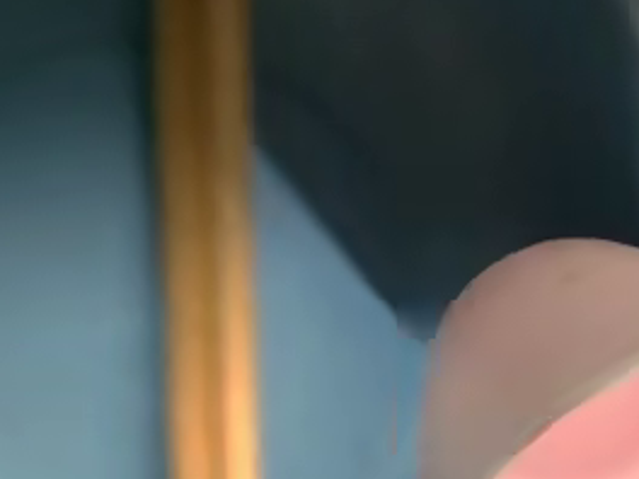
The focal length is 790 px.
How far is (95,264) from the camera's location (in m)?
0.152

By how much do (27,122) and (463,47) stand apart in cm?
9.3

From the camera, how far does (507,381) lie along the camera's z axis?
0.093 m

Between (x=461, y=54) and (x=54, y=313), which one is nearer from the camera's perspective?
(x=54, y=313)

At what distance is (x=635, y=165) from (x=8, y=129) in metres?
0.152

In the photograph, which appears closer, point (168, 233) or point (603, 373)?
point (603, 373)

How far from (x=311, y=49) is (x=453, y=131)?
0.039m

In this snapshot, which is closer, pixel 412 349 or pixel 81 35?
pixel 81 35

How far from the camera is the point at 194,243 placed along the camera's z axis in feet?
0.514

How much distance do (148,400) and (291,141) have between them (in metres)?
0.060

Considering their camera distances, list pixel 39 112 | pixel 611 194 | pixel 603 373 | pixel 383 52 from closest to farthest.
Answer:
1. pixel 603 373
2. pixel 39 112
3. pixel 383 52
4. pixel 611 194

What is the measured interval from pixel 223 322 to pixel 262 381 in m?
0.019

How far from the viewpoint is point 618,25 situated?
0.640 ft

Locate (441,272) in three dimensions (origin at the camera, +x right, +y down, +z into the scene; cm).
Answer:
(2.9, 0.8, 18.5)

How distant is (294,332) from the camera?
172 mm

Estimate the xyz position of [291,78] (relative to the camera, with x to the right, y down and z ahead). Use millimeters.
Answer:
(-5, -32, 162)

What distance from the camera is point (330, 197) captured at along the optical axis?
0.171 m

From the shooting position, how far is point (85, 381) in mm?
154

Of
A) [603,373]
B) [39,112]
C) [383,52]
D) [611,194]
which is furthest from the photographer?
[611,194]

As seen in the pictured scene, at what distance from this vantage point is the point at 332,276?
17.4 centimetres

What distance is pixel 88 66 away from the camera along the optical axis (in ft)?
0.479

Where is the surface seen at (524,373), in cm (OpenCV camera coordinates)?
(2.4, 1.6, 9.1)
